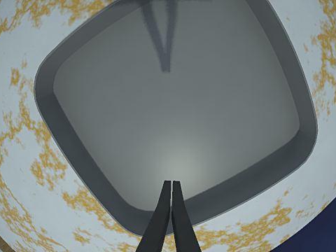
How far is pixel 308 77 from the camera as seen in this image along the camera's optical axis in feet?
0.647

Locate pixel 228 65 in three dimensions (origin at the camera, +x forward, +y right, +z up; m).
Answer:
(0.199, 0.075, 0.076)

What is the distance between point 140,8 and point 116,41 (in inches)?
2.11

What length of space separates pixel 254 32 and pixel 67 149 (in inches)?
11.52

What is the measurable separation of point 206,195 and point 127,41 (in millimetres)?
244

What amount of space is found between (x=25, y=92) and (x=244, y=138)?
1.158 ft

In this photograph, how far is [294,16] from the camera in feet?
0.577

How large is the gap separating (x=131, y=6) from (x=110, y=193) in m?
0.260

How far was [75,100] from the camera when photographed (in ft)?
0.707

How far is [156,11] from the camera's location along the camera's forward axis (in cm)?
18.5

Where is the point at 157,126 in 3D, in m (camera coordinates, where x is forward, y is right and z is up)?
(0.220, -0.013, 0.000)

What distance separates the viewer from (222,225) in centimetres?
26.2

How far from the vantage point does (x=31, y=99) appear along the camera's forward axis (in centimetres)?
22.0

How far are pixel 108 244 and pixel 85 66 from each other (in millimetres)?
336

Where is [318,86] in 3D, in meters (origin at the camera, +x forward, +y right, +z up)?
(0.199, 0.243, 0.064)

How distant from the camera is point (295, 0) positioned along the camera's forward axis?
0.168 meters

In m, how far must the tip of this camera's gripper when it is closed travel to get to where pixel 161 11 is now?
0.200

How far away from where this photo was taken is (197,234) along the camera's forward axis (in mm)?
269

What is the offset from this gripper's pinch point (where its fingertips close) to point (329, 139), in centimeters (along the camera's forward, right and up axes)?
(11.8, 29.9, 1.2)

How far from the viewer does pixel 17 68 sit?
0.207 meters

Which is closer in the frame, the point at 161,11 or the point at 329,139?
the point at 161,11
